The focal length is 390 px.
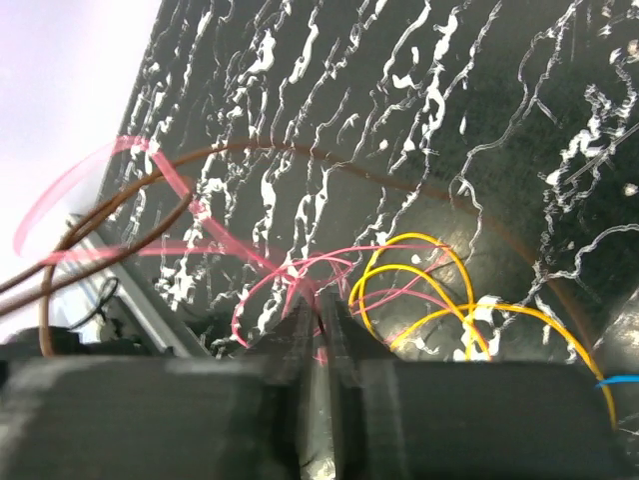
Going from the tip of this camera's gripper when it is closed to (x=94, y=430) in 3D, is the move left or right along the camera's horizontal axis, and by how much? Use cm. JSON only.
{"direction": "left", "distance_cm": 1.7}

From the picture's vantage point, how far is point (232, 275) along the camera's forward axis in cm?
38.6

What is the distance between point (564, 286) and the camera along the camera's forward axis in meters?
0.22

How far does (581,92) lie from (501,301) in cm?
12.9

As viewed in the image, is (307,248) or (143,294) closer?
(307,248)

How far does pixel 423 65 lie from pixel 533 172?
11.2cm

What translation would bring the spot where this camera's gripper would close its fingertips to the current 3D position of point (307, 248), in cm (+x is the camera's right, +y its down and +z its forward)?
(-1.2, -1.6, 18.3)

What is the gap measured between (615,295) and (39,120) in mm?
673

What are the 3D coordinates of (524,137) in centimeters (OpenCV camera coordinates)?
(12.3, -6.5, 23.8)

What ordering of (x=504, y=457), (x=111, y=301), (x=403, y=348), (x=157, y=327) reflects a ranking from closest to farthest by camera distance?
(x=504, y=457) → (x=403, y=348) → (x=157, y=327) → (x=111, y=301)

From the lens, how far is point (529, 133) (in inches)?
9.29

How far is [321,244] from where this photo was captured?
0.32 metres

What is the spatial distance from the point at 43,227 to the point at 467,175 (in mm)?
649

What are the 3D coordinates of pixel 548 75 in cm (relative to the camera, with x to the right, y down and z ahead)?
(13.5, -10.1, 23.2)

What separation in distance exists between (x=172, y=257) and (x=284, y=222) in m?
0.17

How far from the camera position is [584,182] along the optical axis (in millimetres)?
217

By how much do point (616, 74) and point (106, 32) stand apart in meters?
0.60

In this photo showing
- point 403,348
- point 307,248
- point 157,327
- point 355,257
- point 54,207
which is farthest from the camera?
point 54,207

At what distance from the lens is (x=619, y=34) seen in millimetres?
213

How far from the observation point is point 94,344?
42.9 centimetres

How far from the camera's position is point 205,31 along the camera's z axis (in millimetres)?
445

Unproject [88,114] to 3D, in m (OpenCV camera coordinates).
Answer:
(-0.350, -0.193, 0.575)

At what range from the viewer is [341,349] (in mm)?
88

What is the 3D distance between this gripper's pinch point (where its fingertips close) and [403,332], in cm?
14.5

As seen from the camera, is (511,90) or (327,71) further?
(327,71)

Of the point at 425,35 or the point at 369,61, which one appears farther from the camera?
the point at 369,61

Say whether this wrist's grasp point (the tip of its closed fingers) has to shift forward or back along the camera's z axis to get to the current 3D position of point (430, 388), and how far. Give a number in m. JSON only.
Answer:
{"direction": "back", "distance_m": 0.116}
